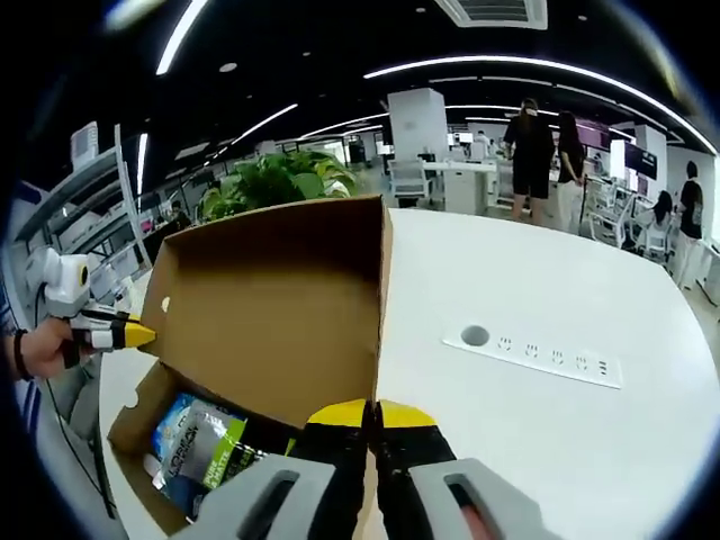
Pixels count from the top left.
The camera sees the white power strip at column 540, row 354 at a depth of 10.1 in.
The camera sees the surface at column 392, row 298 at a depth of 16.5 in.
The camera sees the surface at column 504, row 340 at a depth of 11.6 in.
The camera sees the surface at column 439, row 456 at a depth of 2.4 in.
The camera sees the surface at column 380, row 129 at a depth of 182.8 in.
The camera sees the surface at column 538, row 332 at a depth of 11.4 in.
